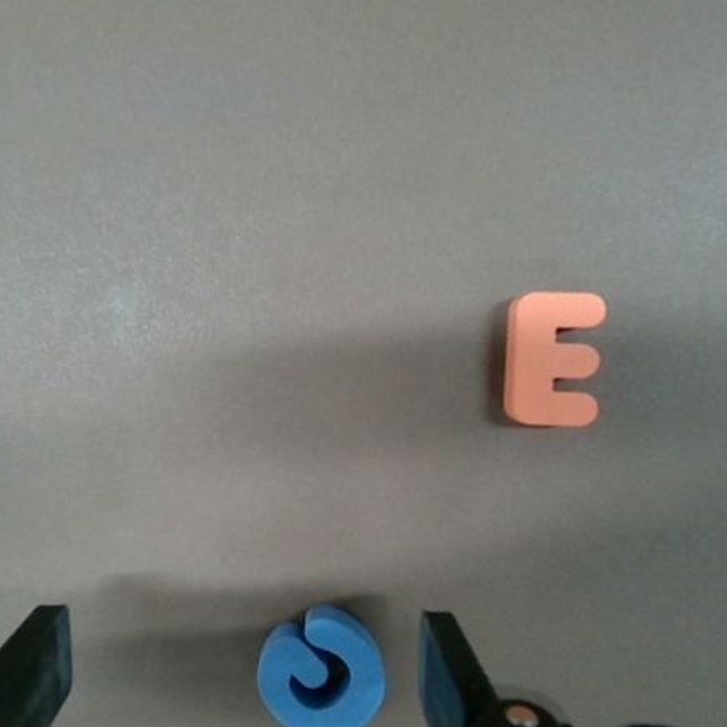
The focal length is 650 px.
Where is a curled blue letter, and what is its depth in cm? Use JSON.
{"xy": [319, 664], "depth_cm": 16.4}
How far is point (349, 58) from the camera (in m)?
0.155
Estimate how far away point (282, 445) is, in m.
0.165
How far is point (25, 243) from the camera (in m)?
0.164
